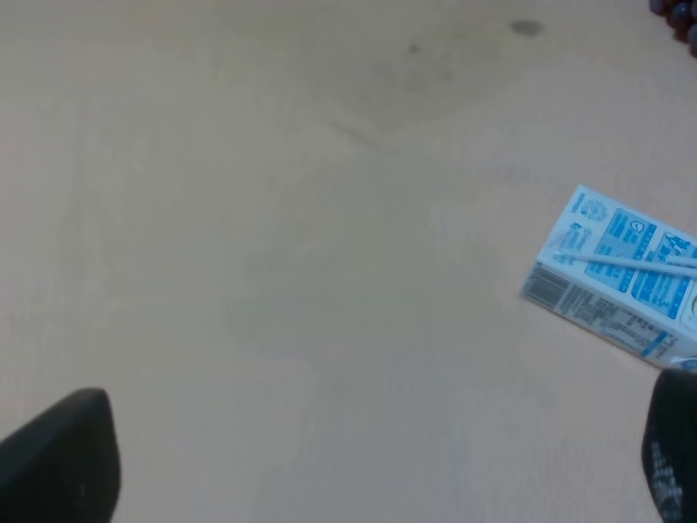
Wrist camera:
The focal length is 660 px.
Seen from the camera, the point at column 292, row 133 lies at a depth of 46.2 centimetres.
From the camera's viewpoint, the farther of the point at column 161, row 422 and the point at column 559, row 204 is the point at column 559, row 204.
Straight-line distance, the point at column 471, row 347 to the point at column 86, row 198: 26.1 centimetres.
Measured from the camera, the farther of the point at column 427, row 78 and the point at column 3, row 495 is the point at column 427, row 78.
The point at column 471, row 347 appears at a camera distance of 38.3 centimetres.
